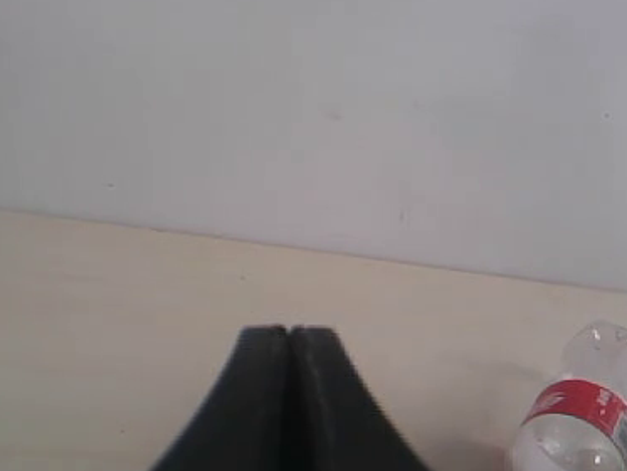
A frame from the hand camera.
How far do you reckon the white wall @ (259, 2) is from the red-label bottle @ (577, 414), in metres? 0.354
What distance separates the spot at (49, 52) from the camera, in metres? 0.607
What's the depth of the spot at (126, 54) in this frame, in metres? 0.612
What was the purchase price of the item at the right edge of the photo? The photo does not show its price.
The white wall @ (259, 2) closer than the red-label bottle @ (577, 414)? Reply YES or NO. NO
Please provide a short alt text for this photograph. A clear plastic bottle with a red label lies at the lower right of a pale surface, with dark gripper jaws in the foreground.
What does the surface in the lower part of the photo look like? A plain, pale beige flat surface.
